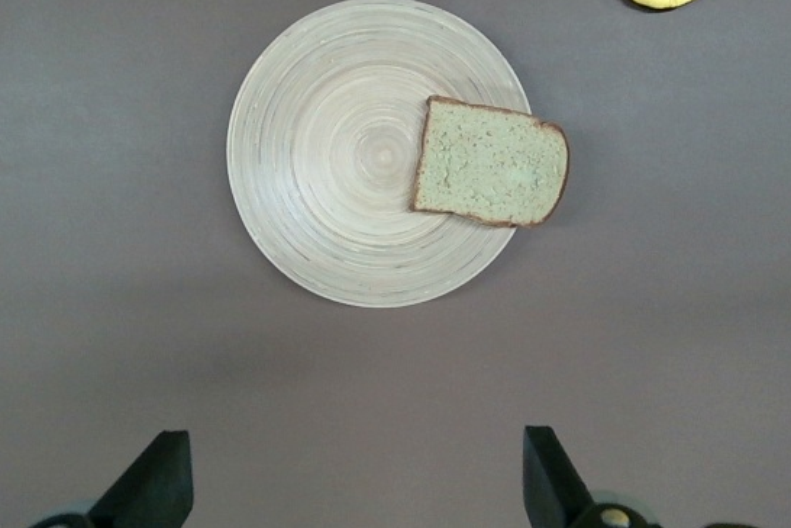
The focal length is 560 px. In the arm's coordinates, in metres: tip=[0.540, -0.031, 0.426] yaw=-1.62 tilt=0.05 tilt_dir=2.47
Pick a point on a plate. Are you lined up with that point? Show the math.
Plate: at (328, 115)
Where the gripper would land: (397, 234)
Offset right in the picture ≈ -0.069 m
Offset up in the picture ≈ 0.123 m
Picture right, in the arm's axes = (cos(yaw), sin(yaw)) = (cos(-1.62), sin(-1.62)) = (-0.049, -0.999)
Picture up, in the arm's axes = (-sin(yaw), cos(yaw)) = (0.999, -0.049)
Move = offset right × picture right + offset up × picture up = -0.069 × (-0.049, -0.999) + 0.123 × (0.999, -0.049) = (0.126, 0.063) m
Target = tip + move = (0.540, -0.031) + (0.126, 0.063) = (0.666, 0.032) m
Length of the move = √(0.126² + 0.063²) = 0.141 m
Lined up (within 0.02 m)? 0.141 ≥ 0.02, so no
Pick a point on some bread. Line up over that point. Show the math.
Bread: at (493, 166)
Where the gripper would land: (397, 234)
Offset right in the picture ≈ 0.093 m
Offset up in the picture ≈ 0.070 m
Picture right, in the arm's axes = (cos(yaw), sin(yaw)) = (cos(-1.62), sin(-1.62)) = (-0.049, -0.999)
Picture up, in the arm's axes = (-sin(yaw), cos(yaw)) = (0.999, -0.049)
Move = offset right × picture right + offset up × picture up = 0.093 × (-0.049, -0.999) + 0.070 × (0.999, -0.049) = (0.065, -0.096) m
Target = tip + move = (0.540, -0.031) + (0.065, -0.096) = (0.605, -0.127) m
Length of the move = √(0.065² + (-0.096)²) = 0.116 m
Lined up already (within 0.02 m)? 0.116 ≥ 0.02, so no
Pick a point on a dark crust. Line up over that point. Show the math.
Dark crust: at (435, 97)
Where the gripper would land: (397, 234)
Offset right in the picture ≈ 0.038 m
Offset up in the picture ≈ 0.136 m
Picture right, in the arm's axes = (cos(yaw), sin(yaw)) = (cos(-1.62), sin(-1.62)) = (-0.049, -0.999)
Picture up, in the arm's axes = (-sin(yaw), cos(yaw)) = (0.999, -0.049)
Move = offset right × picture right + offset up × picture up = 0.038 × (-0.049, -0.999) + 0.136 × (0.999, -0.049) = (0.134, -0.045) m
Target = tip + move = (0.540, -0.031) + (0.134, -0.045) = (0.674, -0.076) m
Length of the move = √(0.134² + (-0.045)²) = 0.141 m
Lined up already (within 0.02 m)? 0.141 ≥ 0.02, so no
